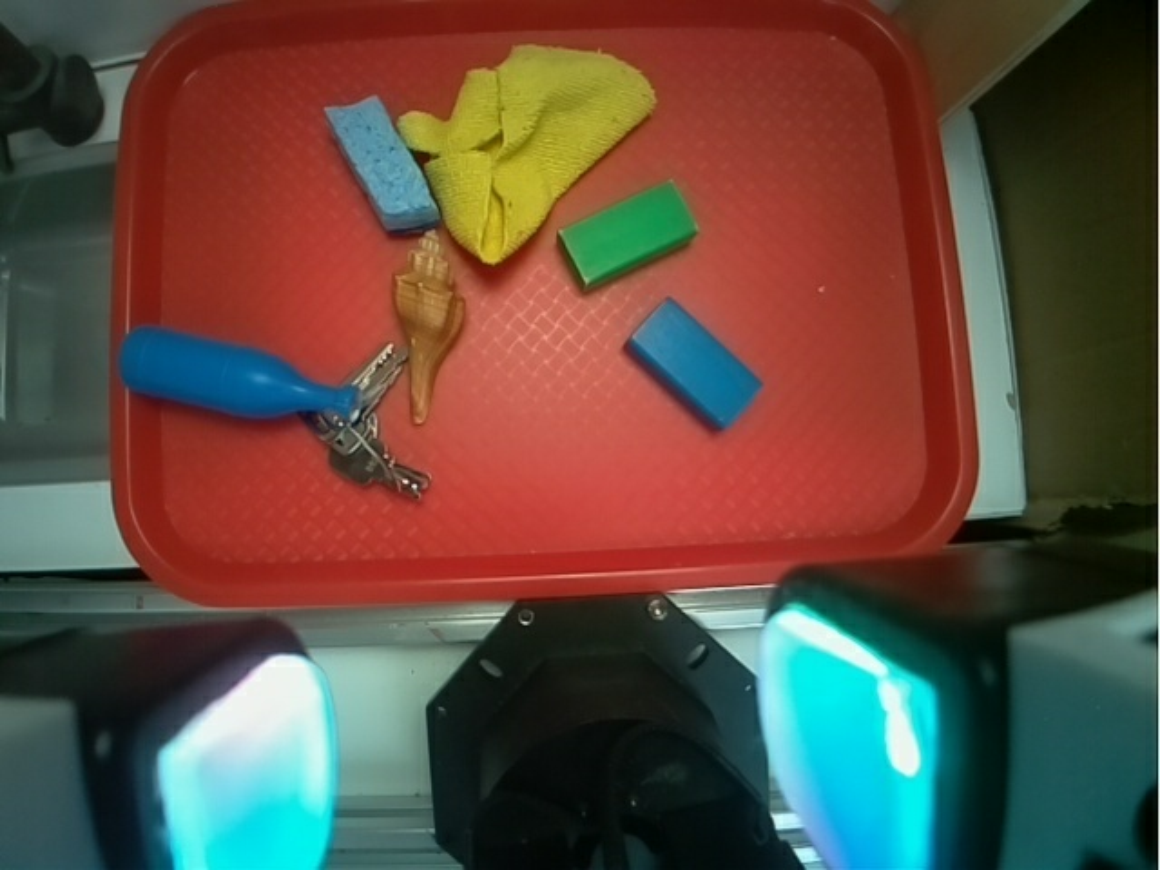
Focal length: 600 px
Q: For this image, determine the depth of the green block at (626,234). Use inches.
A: 10.8 inches
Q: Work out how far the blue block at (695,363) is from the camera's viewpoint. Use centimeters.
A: 27.9 centimeters
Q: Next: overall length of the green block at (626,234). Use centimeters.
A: 6.1 centimeters
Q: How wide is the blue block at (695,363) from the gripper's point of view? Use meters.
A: 0.033 meters
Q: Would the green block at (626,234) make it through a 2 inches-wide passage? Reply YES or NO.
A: YES
